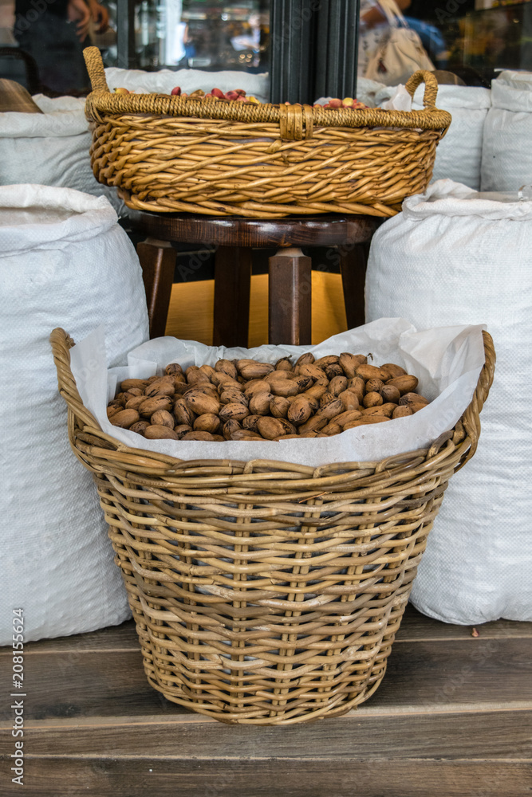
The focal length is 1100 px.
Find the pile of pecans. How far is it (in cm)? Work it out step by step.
Pixel: (265, 398)
Edges: (107, 410), (420, 395)
Apparent size = sqrt((420 - 107)^2 + (410 - 395)^2) = 313 px
Actual size ≈ 41.4 cm
Distance from the camera = focal length * actual size / apparent size = 1100 * 41.4 / 313 = 145.5 cm
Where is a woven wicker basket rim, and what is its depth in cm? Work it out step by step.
Pixel: (180, 465)
Edges: (68, 426), (477, 433)
Apparent size = sqrt((477 - 68)^2 + (433 - 426)^2) = 409 px
Actual size ≈ 49.1 cm
Distance from the camera = focal length * actual size / apparent size = 1100 * 49.1 / 409 = 132.1 cm
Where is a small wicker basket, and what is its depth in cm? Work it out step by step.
Pixel: (267, 562)
Edges: (114, 549), (414, 571)
Apparent size = sqrt((414 - 114)^2 + (571 - 549)^2) = 301 px
Actual size ≈ 35.7 cm
Distance from the camera = focal length * actual size / apparent size = 1100 * 35.7 / 301 = 130.5 cm
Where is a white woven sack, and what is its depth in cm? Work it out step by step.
Pixel: (188, 80)
Edges: (105, 77), (268, 84)
Apparent size = sqrt((268 - 105)^2 + (84 - 77)^2) = 163 px
Actual size ≈ 35.1 cm
Distance from the camera = focal length * actual size / apparent size = 1100 * 35.1 / 163 = 236.9 cm
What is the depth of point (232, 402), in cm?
144.1
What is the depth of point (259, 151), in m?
1.626
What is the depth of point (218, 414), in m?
1.439
